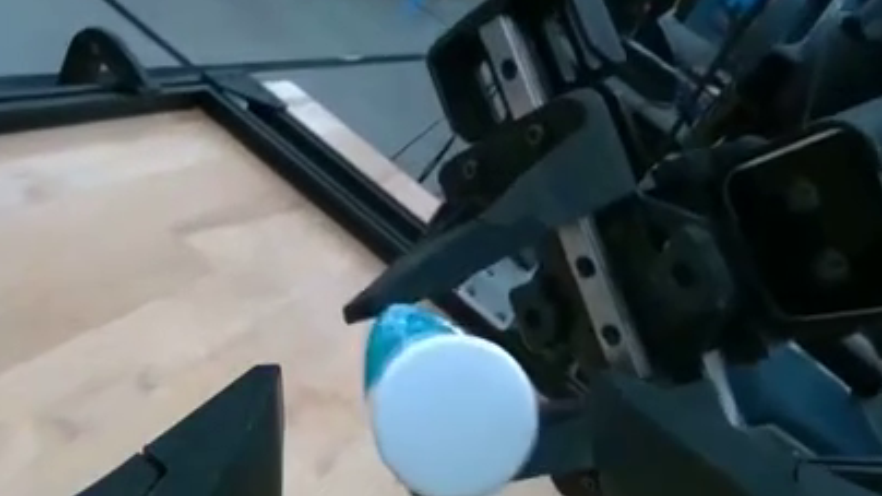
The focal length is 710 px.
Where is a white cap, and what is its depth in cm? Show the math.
Location: (453, 396)
Edges: (372, 417), (538, 417)
Span in the image = 538 - 372 = 166 px
True span ~ 2.4 cm
Depth = focal length * true span / span in the image = 710 * 2.4 / 166 = 10.3 cm
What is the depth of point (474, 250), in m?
0.171
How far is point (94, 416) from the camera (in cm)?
33.9
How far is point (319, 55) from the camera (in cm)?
370.5
